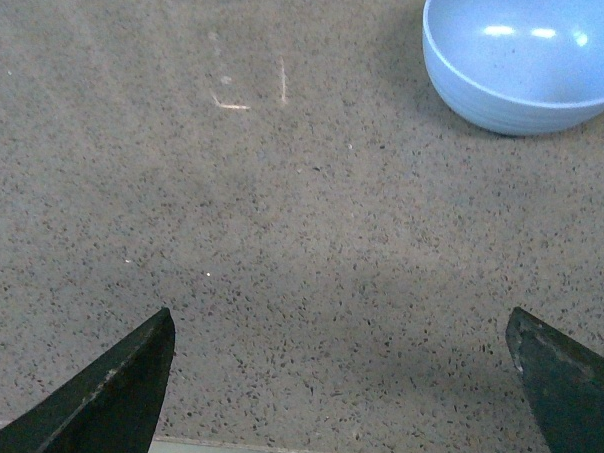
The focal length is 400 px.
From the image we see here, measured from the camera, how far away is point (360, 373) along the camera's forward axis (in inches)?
8.20

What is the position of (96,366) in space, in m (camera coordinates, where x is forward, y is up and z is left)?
(0.075, -0.027, 0.040)

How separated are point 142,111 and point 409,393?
10.41 inches

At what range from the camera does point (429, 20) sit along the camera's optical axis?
0.830 ft

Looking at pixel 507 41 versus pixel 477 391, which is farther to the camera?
pixel 507 41

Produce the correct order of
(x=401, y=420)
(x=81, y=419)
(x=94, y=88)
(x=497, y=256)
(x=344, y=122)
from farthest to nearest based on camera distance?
(x=94, y=88) > (x=344, y=122) > (x=497, y=256) > (x=401, y=420) > (x=81, y=419)

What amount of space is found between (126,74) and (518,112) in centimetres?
28.4

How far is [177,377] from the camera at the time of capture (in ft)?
0.70

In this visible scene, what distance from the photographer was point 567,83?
0.894 ft

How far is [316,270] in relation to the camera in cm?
23.5

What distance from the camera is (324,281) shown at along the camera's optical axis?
0.761 ft

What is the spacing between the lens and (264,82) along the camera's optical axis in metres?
0.31

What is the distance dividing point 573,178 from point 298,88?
0.20m

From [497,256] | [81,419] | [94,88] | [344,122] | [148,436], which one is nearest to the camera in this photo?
[81,419]

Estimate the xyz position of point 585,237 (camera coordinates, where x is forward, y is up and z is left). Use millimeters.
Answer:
(235, -7, -168)

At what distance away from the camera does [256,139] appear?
0.28 metres

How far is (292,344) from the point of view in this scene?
217 mm

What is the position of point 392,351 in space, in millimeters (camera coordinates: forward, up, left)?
(212, -67, -49)

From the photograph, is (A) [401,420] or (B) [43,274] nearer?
(A) [401,420]

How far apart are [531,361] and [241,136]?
235 millimetres

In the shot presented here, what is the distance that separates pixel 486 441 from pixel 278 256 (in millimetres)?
145

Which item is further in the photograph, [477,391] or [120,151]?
[120,151]

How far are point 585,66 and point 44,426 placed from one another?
13.24 inches
